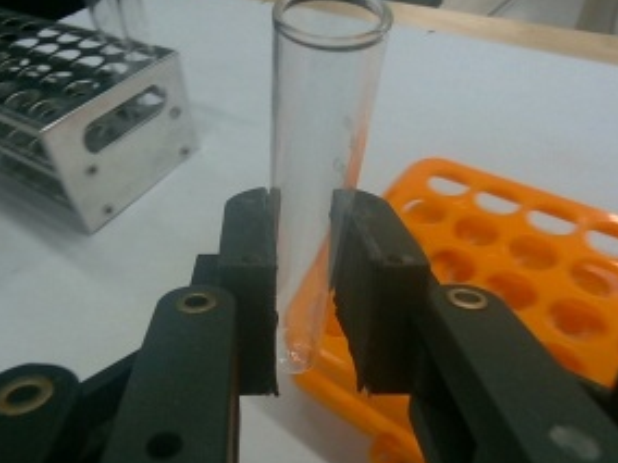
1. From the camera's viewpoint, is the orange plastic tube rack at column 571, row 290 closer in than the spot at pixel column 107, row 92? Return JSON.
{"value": true}
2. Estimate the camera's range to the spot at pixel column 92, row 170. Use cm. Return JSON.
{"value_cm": 26.3}
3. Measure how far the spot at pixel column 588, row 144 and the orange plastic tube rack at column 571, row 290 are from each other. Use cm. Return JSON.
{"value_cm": 17.8}
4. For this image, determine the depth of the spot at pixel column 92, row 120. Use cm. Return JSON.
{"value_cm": 26.0}
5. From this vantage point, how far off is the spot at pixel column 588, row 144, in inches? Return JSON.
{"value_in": 12.4}
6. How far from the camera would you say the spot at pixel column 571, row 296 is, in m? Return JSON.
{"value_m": 0.174}
